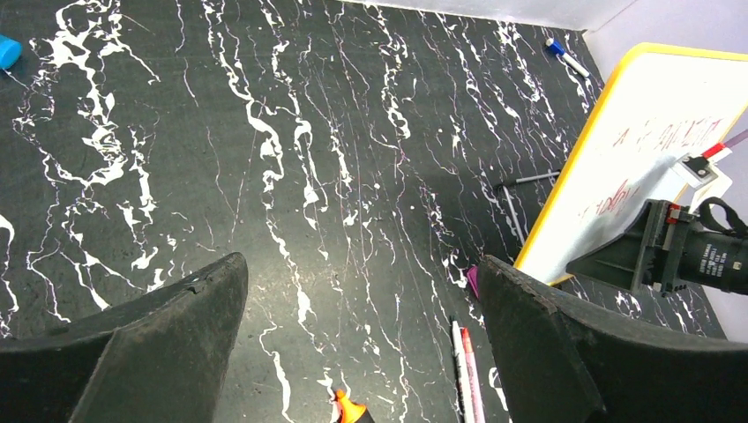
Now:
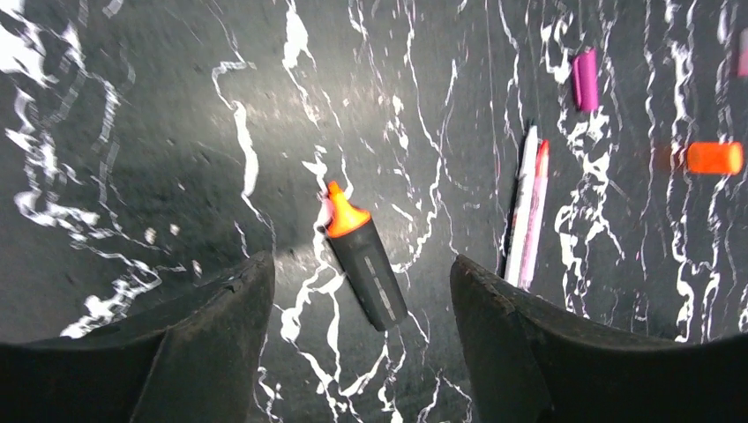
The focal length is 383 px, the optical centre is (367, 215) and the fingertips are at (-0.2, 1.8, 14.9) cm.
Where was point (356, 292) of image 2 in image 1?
out of view
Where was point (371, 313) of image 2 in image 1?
out of view
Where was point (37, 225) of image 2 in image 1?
out of view
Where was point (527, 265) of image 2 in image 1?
[479, 418]
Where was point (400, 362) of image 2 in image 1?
out of view
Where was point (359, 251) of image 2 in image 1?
out of view
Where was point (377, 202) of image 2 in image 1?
[368, 396]
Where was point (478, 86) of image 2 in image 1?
[414, 304]
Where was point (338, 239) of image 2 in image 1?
out of view
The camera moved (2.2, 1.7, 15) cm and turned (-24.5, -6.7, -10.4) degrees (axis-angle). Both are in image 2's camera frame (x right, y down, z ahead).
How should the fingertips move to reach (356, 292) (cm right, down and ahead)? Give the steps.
In image 1: out of view, so can't triangulate
Depth ≈ 23.7 cm
Right of the camera = (x − centre x) × depth / focal length = (356 − 367) × 23.7 / 383 = -0.7 cm
Down from the camera = (y − centre y) × depth / focal length = (292 − 215) × 23.7 / 383 = 4.8 cm
From the fingertips = (right, down, depth) − fingertips = (-0.7, 4.8, 23.7) − (-0.2, 1.8, 14.9) = (-0.5, 3.0, 8.8) cm
Between the fingers? no
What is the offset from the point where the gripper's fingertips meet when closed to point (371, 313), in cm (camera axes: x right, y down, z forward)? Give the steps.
In image 1: out of view, so can't triangulate
Depth ≈ 23.7 cm
Right of the camera = (x − centre x) × depth / focal length = (371 − 367) × 23.7 / 383 = 0.2 cm
Down from the camera = (y − centre y) × depth / focal length = (313 − 215) × 23.7 / 383 = 6.1 cm
From the fingertips = (right, down, depth) − fingertips = (0.2, 6.1, 23.7) − (-0.2, 1.8, 14.9) = (0.4, 4.3, 8.8) cm
Between the fingers? no
